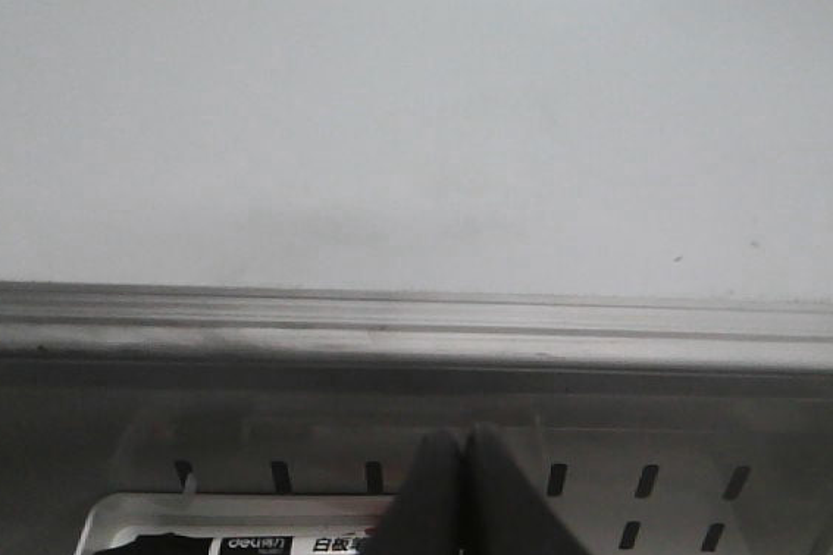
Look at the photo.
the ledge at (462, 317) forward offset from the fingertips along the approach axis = 8.2 cm
